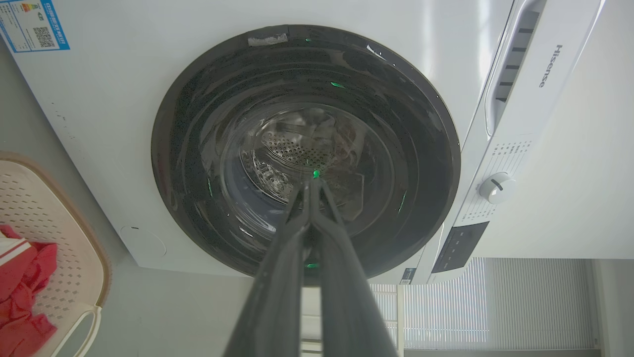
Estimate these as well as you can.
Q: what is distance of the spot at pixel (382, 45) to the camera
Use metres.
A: 0.312 metres
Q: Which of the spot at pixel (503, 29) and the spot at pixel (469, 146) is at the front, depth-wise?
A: the spot at pixel (503, 29)
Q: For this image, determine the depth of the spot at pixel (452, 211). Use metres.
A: 0.499 metres
